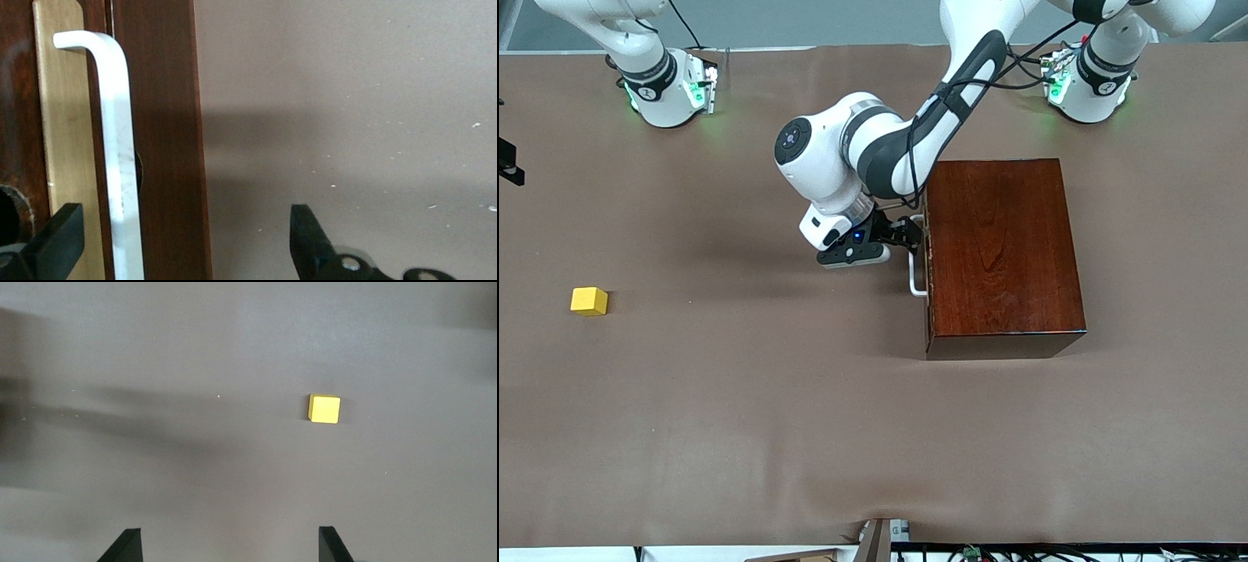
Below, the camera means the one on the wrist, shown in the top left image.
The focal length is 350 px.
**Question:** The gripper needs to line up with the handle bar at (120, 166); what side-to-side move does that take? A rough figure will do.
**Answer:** Left by 0.03 m

